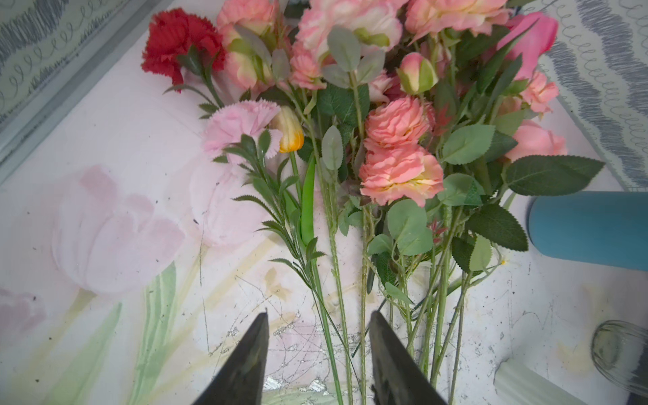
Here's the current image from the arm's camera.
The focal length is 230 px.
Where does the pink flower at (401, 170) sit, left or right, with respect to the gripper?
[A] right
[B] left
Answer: A
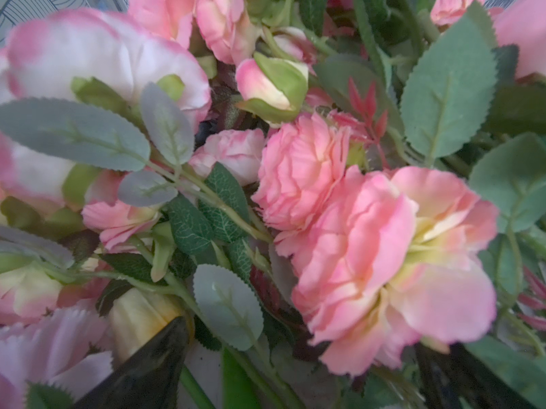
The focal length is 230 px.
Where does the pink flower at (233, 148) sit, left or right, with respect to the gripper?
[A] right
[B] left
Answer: B
